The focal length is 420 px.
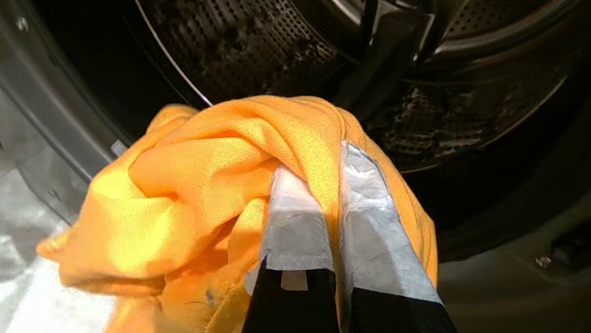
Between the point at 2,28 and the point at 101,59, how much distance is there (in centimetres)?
9.9

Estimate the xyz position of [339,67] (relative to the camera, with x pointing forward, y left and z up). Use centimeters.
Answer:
(69.2, -7.2, 16.2)

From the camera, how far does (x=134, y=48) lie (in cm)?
42.2

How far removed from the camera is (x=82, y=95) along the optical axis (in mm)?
382

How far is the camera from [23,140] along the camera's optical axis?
0.565m

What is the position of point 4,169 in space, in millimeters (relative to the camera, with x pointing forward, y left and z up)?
(734, 516, -6)

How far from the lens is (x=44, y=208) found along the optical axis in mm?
716

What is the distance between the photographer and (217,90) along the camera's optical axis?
0.503 meters

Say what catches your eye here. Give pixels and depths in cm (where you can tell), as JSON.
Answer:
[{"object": "perforated drum", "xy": [276, 24], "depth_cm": 63.1}, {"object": "orange garment", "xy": [210, 199]}]

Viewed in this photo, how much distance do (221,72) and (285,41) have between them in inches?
6.24

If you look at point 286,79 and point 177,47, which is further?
point 286,79

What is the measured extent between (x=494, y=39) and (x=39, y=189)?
749 millimetres

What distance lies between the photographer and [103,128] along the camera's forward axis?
0.438 meters

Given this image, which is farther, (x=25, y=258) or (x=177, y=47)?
(x=25, y=258)

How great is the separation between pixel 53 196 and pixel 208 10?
1.293 ft

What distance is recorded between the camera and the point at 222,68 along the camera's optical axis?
0.523 m

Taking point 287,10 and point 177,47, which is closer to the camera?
point 177,47

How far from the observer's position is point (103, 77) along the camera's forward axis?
0.392 m
